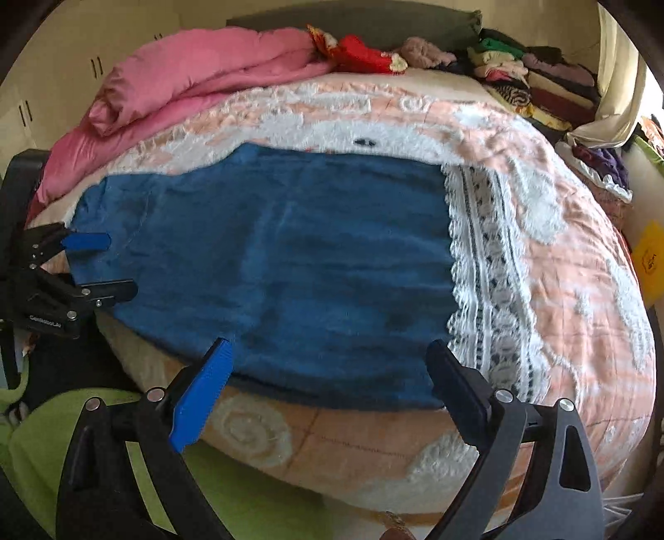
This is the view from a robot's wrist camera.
What's the depth of the pink duvet seen at x=187, y=79 in this frame? A rough figure will do.
=> 0.44 m
Which one's further back, the pants seen at x=282, y=258 or the spot at pixel x=382, y=395?
=> The pants seen at x=282, y=258
If I'm looking through this camera, how far away is the spot at pixel x=466, y=200? A rough figure will do.
=> 0.18 m
